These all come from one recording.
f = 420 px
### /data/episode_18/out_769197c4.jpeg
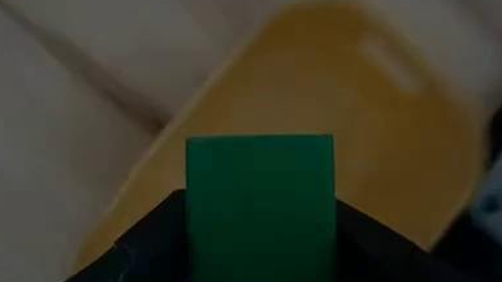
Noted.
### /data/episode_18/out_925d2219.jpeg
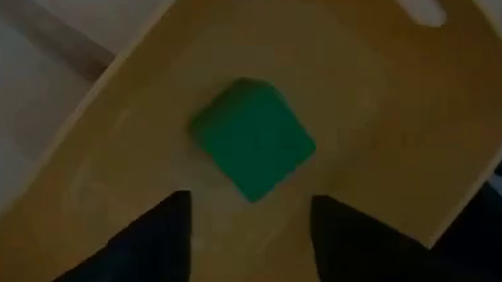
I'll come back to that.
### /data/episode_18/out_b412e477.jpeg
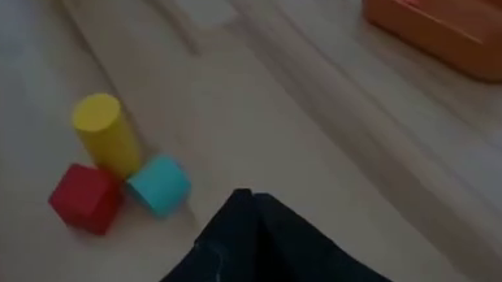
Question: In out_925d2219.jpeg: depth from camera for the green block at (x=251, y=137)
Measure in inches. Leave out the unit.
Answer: 5.6

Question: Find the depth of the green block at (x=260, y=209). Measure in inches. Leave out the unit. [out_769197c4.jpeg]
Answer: 3.3

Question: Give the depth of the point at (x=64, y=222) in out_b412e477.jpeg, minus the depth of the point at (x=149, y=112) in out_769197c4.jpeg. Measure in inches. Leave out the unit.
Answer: 2.7

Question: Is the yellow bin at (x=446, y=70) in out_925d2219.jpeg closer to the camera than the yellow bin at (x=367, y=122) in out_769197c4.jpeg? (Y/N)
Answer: Y

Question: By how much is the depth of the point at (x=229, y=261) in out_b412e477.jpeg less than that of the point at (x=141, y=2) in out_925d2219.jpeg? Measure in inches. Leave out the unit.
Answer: 3.2

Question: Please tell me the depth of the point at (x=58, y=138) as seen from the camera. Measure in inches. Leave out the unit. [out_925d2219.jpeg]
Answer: 4.7

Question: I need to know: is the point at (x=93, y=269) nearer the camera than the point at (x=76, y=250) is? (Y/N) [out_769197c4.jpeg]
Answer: Y

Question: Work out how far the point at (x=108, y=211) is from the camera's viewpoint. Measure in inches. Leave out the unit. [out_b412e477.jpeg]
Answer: 10.2

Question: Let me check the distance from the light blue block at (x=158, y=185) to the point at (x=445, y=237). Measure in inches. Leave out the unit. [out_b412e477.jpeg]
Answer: 7.0

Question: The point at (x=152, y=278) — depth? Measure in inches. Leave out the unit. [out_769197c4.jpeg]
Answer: 2.5

